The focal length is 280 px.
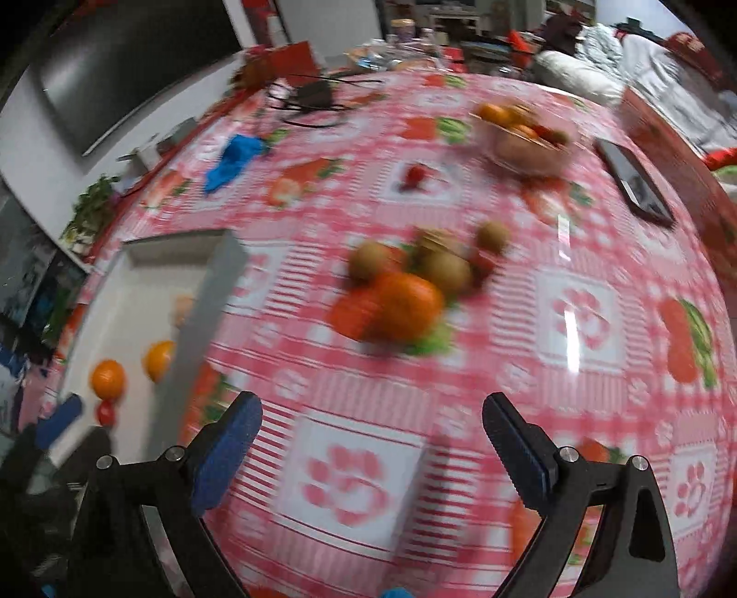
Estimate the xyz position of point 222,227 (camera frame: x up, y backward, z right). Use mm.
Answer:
(90, -254, -154)

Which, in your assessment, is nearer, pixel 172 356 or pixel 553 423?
pixel 553 423

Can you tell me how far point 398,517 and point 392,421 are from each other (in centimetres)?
5.2

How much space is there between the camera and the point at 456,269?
0.507 feet

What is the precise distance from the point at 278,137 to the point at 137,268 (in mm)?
268

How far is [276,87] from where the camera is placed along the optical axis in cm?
44.6

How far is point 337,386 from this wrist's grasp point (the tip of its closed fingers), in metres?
0.03

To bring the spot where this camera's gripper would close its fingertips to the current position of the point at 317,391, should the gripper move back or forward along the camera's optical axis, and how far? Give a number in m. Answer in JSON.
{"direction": "forward", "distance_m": 0.027}

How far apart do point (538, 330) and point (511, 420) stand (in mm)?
85

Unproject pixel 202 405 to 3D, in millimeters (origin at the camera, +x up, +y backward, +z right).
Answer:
(-62, -162, -115)

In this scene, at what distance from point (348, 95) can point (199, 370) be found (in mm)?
495

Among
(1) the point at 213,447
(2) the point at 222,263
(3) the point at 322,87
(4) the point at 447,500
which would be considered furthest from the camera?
(3) the point at 322,87

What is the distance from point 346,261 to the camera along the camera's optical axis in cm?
19.9

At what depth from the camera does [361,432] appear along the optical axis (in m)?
0.14

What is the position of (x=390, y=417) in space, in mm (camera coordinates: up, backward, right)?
(-54, -143, 10)

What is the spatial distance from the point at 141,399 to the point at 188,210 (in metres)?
0.24

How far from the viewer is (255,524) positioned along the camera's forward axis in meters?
0.12

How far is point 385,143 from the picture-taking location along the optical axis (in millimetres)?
275

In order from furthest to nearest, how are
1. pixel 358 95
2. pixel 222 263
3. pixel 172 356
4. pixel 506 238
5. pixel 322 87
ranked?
pixel 358 95
pixel 322 87
pixel 222 263
pixel 506 238
pixel 172 356

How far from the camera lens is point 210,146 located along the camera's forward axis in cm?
36.2

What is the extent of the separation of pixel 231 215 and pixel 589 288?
329 mm

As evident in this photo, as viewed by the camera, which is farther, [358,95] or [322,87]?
[358,95]

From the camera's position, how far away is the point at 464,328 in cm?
16.0

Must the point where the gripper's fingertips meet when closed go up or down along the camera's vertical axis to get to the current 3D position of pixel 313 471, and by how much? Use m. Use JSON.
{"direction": "down", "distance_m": 0.048}

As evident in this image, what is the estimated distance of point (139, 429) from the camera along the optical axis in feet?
0.51

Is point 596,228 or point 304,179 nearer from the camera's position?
point 596,228

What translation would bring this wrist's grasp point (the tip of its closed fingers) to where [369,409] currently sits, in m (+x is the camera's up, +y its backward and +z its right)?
(-0.014, -0.018, -0.002)
